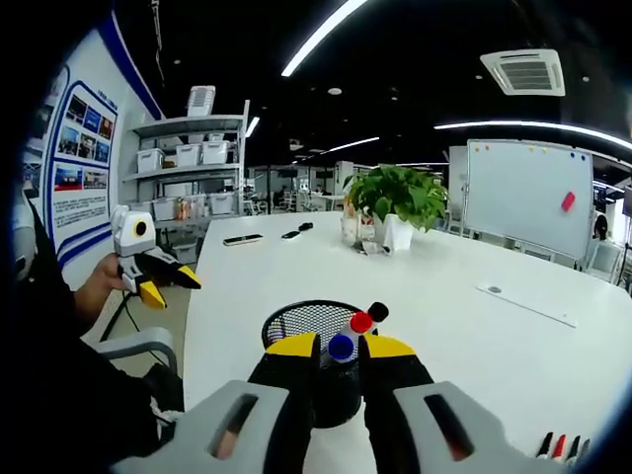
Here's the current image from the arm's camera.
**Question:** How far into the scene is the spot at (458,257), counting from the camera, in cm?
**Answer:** approximately 63.2 cm

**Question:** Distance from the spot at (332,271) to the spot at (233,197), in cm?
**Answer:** approximately 208.6 cm

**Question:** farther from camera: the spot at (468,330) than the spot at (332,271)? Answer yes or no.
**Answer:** no

